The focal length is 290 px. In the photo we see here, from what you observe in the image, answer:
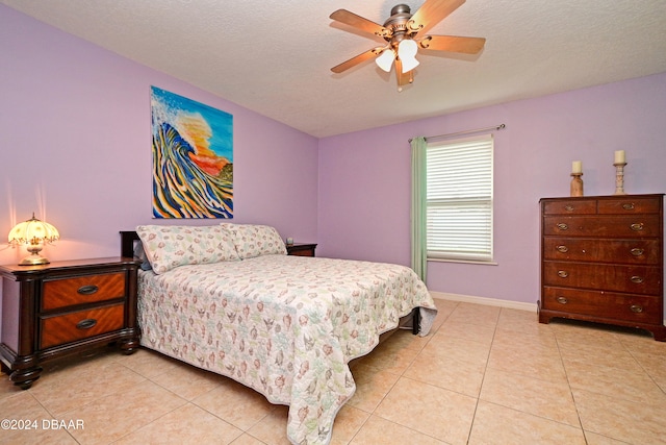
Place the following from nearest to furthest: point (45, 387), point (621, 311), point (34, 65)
point (45, 387) < point (34, 65) < point (621, 311)

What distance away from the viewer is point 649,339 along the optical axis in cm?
254

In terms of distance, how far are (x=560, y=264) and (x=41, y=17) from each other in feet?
15.7

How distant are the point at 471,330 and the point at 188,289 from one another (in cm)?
249

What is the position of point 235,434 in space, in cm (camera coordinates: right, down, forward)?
(-47, 103, 141)

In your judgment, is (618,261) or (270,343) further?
(618,261)

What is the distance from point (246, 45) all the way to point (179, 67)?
816 mm

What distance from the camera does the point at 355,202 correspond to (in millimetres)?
4605

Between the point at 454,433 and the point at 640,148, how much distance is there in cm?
336

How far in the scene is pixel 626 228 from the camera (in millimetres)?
2600

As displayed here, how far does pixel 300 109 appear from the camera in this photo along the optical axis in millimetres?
3707

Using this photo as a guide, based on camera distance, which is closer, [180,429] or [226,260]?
[180,429]

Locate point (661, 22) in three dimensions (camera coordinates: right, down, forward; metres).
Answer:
(2.34, -1.42, 2.06)

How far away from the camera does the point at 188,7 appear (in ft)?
6.42

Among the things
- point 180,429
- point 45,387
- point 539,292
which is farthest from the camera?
point 539,292

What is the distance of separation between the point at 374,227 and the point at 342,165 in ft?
3.78

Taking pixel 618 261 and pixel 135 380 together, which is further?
pixel 618 261

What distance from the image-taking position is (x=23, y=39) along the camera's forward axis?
6.71 ft

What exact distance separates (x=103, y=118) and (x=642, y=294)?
16.1 ft

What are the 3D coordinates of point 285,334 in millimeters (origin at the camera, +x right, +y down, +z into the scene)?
(-239, 562, 1457)

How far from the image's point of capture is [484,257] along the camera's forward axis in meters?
3.63

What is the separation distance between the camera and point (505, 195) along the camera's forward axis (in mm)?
3523

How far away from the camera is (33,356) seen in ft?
5.79
